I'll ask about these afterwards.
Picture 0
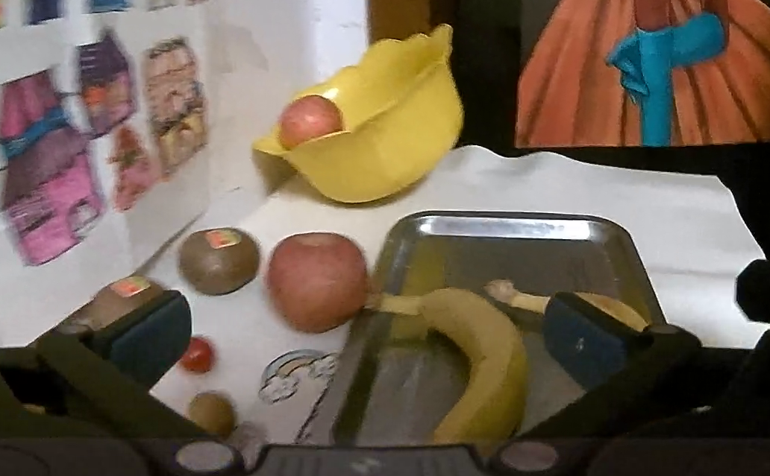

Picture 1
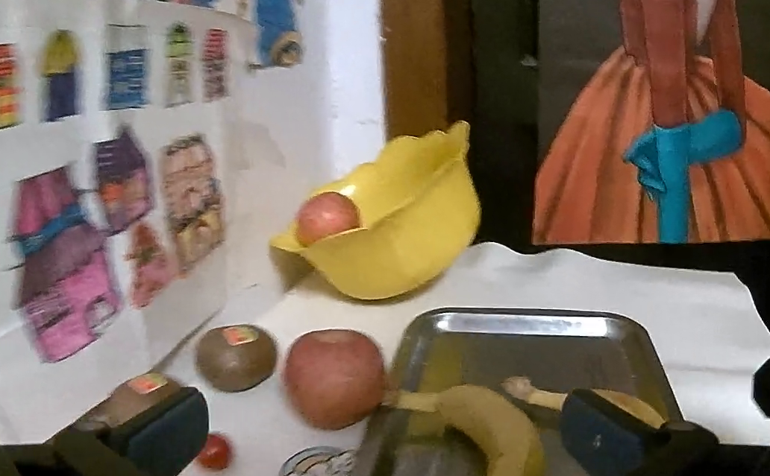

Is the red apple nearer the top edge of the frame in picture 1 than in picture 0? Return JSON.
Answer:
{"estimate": "no"}
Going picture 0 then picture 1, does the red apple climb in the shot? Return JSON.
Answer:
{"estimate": "no"}
